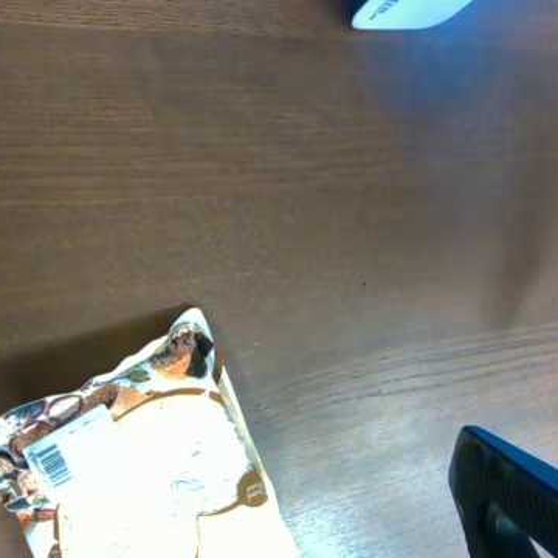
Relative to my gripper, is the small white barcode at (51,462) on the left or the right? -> Left.
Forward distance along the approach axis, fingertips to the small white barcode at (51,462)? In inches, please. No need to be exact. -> 5 in.
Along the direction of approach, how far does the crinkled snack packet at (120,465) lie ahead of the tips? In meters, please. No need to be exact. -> 0.14 m.
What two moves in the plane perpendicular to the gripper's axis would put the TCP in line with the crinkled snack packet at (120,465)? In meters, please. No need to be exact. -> Left: 0.05 m; down: 0.15 m.
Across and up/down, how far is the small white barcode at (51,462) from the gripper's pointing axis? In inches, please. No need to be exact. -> Left: 3 in; down: 5 in.
